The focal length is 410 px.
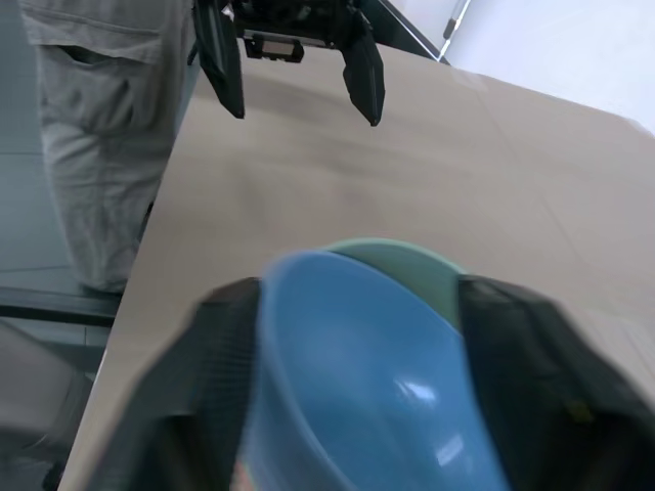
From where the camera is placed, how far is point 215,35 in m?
0.220

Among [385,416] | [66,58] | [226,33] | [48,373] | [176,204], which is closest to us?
[385,416]

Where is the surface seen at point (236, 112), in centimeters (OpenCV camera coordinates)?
(-4.7, -7.4, 22.3)

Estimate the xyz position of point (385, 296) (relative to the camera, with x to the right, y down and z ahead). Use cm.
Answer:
(2.8, 2.2, 17.8)

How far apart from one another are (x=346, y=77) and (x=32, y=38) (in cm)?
52.6

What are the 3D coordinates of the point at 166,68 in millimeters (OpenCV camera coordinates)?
(-249, -283, 641)

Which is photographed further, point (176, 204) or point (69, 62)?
point (69, 62)

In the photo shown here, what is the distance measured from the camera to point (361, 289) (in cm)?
17.8

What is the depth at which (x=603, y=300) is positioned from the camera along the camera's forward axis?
0.357 metres

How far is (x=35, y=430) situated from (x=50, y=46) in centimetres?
51.1

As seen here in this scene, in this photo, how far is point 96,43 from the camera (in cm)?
57.1

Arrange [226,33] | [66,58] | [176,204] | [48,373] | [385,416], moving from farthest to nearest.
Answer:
[66,58] > [48,373] > [176,204] > [226,33] > [385,416]

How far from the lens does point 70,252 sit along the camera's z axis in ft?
2.782

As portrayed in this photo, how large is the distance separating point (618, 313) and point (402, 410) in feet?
0.970

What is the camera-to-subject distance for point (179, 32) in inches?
24.03

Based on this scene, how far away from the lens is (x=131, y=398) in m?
0.065

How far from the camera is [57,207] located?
2.578 feet

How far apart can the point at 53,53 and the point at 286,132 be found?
43.6 centimetres

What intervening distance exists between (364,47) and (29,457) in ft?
1.459

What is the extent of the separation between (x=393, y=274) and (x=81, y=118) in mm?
668

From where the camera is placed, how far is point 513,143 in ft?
1.717

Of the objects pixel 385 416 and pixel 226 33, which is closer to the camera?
pixel 385 416

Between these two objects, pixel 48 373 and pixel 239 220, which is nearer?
pixel 239 220
